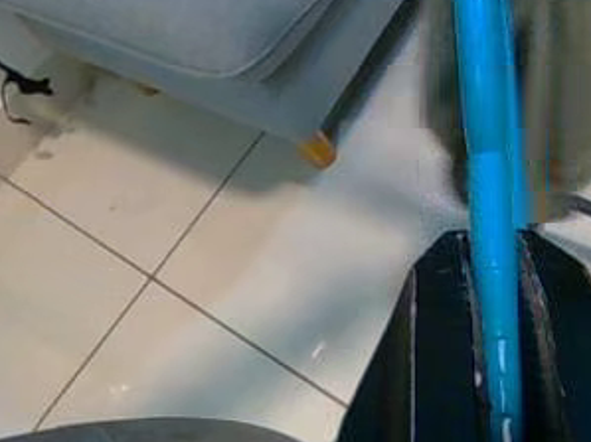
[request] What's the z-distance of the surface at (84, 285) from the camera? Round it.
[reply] Roughly 112 centimetres.
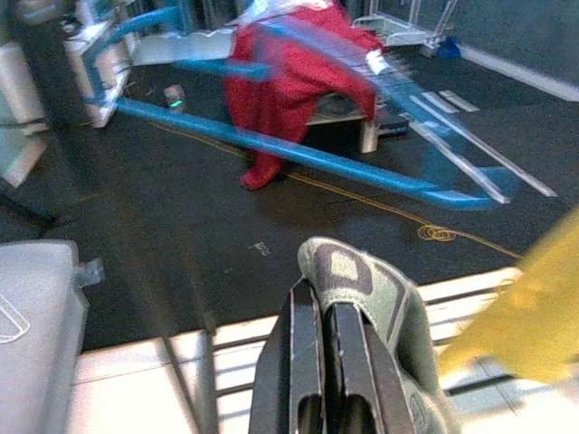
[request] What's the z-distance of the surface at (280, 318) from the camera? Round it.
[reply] Roughly 9 centimetres.
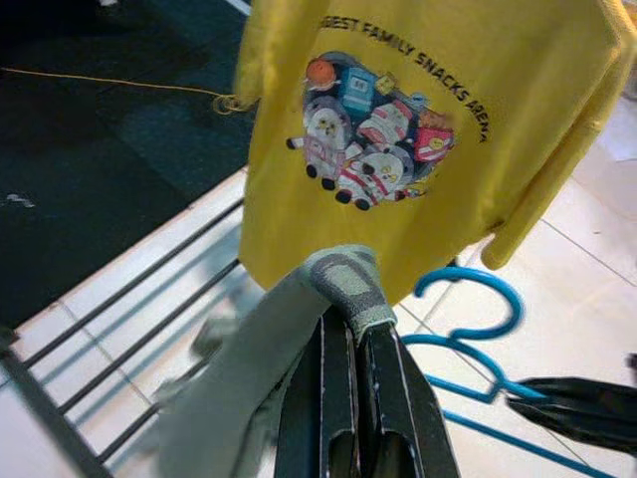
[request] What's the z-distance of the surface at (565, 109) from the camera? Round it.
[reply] Roughly 39 centimetres.
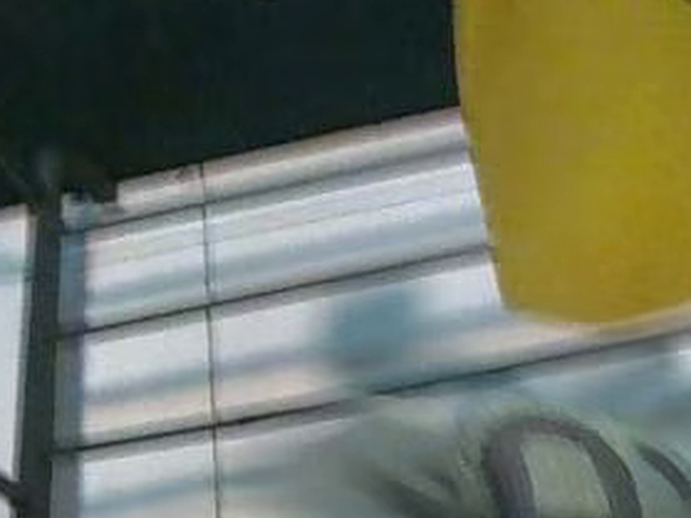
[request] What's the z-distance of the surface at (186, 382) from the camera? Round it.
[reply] Roughly 97 centimetres.
